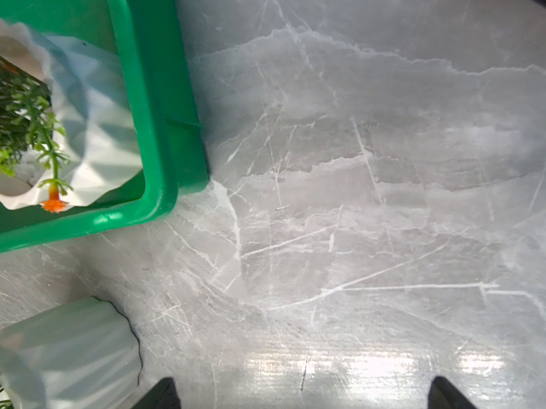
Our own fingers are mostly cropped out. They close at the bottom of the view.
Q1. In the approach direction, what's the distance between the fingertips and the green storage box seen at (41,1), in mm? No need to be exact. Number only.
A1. 216

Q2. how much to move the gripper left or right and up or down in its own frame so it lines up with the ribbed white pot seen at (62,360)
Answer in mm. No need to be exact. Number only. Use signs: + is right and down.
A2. (-160, 78)

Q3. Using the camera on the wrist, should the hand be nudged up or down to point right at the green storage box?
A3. up

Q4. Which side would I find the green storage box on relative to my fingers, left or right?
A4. left

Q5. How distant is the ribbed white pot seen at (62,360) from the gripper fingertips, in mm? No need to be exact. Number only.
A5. 194

